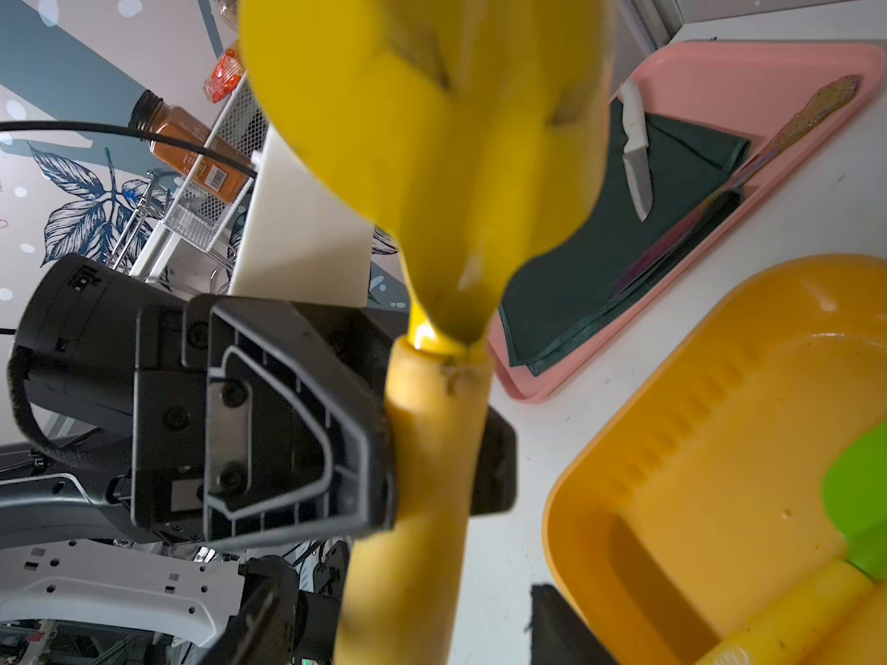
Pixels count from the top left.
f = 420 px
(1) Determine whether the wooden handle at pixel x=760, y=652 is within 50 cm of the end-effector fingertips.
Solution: Yes.
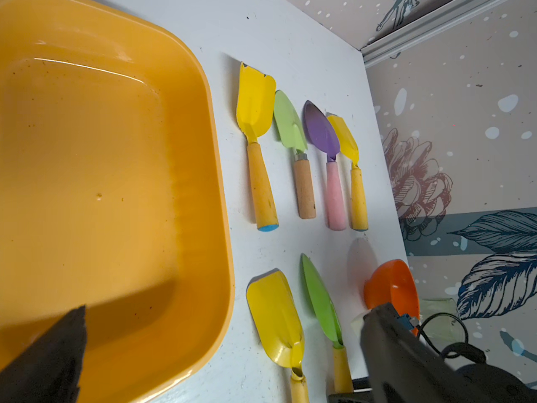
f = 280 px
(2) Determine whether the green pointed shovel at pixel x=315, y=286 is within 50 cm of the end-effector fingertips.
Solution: Yes.
